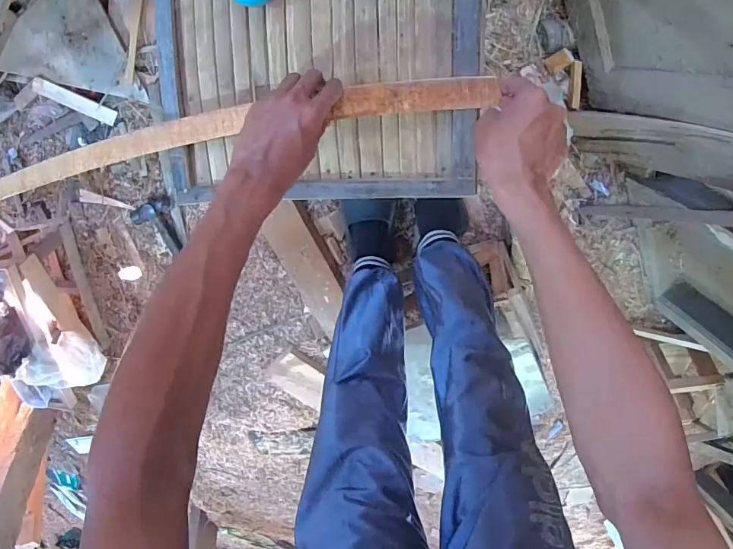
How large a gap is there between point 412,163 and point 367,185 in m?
0.052

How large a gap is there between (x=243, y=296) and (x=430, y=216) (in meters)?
0.478

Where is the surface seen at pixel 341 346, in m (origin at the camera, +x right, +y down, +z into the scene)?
(-0.039, 0.111, 0.723)

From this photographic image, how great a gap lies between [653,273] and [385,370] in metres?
0.654

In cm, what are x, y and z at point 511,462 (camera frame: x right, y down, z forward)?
(15.1, 20.2, 45.7)

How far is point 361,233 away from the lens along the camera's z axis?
874 mm

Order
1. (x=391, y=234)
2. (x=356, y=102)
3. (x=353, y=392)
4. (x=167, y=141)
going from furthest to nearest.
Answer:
(x=391, y=234)
(x=353, y=392)
(x=167, y=141)
(x=356, y=102)

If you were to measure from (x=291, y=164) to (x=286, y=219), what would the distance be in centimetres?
55.5

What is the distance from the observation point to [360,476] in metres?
0.530

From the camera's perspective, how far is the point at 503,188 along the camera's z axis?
0.325 m

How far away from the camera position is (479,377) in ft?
1.808

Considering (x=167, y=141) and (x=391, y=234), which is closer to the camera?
(x=167, y=141)

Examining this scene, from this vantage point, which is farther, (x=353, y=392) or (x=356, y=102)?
(x=353, y=392)

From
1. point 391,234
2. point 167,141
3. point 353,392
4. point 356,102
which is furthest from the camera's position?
point 391,234

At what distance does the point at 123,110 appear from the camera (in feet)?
2.667

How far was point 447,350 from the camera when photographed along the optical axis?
0.627 metres

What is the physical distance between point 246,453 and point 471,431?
1.075 metres

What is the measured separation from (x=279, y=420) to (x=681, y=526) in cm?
114.3

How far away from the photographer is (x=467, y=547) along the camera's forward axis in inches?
16.51

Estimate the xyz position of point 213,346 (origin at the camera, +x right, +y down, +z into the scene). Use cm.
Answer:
(-10.2, 4.7, 29.7)

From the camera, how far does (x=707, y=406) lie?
0.877 meters

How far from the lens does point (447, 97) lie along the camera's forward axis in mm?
410
